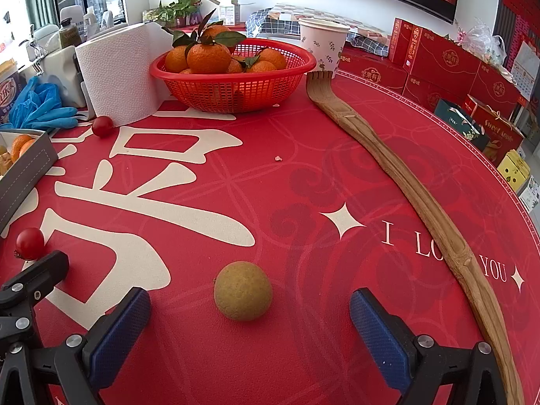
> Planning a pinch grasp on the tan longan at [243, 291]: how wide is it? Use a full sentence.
The tan longan at [243, 291] is roughly 2.5 cm across.
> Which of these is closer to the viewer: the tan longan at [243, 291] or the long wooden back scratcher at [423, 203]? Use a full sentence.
Looking at the tan longan at [243, 291] and the long wooden back scratcher at [423, 203], what sits nearer the lens is the tan longan.
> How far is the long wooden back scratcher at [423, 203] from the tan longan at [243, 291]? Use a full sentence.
The straight-line distance between the long wooden back scratcher at [423, 203] and the tan longan at [243, 291] is 14.1 cm.
